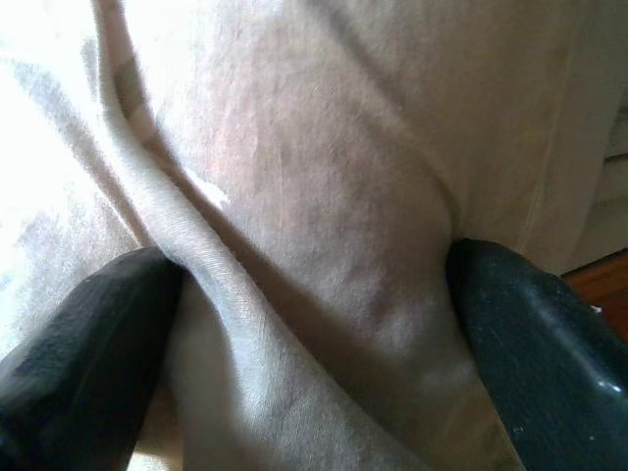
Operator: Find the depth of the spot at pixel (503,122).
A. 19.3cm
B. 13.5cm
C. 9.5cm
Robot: C.
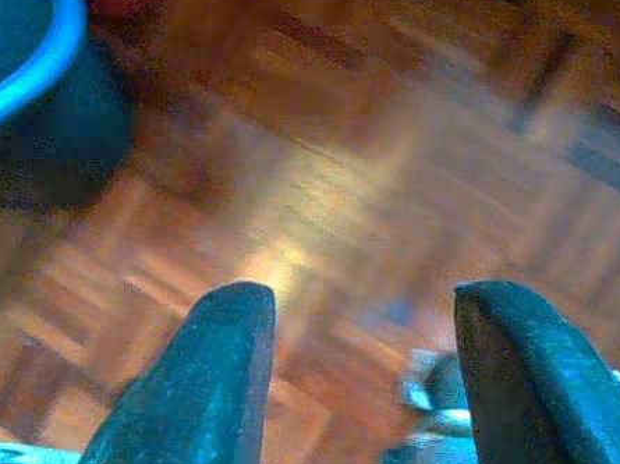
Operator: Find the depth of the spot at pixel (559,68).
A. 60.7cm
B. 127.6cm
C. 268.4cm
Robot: A.
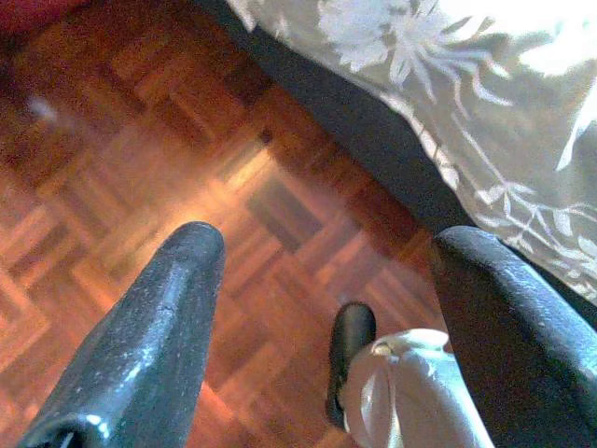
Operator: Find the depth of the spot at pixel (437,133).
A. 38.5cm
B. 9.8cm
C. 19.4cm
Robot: A.
